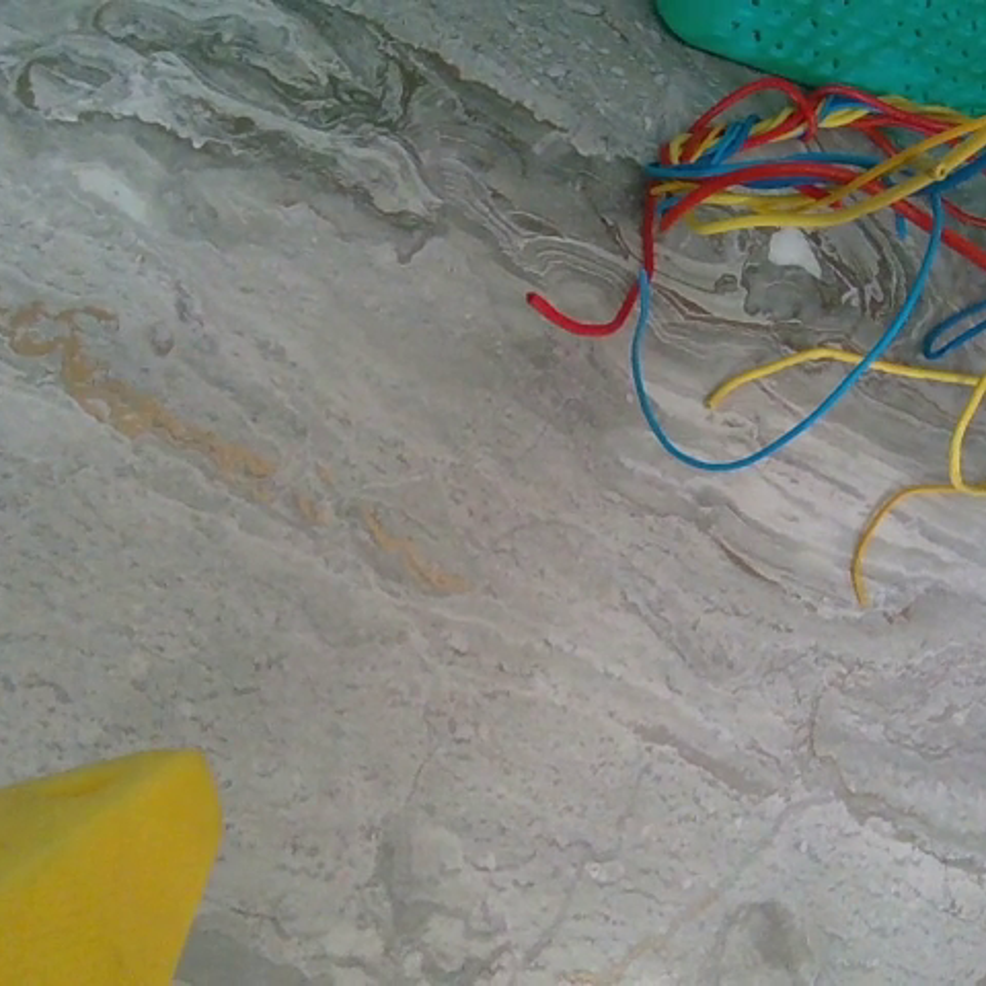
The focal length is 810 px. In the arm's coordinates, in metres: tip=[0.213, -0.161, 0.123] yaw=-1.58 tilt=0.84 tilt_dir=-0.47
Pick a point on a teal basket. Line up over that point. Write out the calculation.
Teal basket: at (972, 56)
Where the gripper would land: (410, 761)
Error right in the image ≈ 0.159 m
Error up in the image ≈ 0.224 m
Image right, in the arm's axes = (cos(yaw), sin(yaw)) = (cos(-1.58), sin(-1.58)) = (-0.009, -1.000)
Image up, in the arm's axes = (-sin(yaw), cos(yaw)) = (1.000, -0.009)
Move = error right × image right + error up × image up = 0.159 × (-0.009, -1.000) + 0.224 × (1.000, -0.009) = (0.223, -0.161) m
Target = tip + move = (0.213, -0.161) + (0.223, -0.161) = (0.436, -0.322) m
Distance to move = √(0.223² + (-0.161)²) = 0.275 m
Lined up to begin with (within 0.02 m)? 0.275 ≥ 0.02, so no
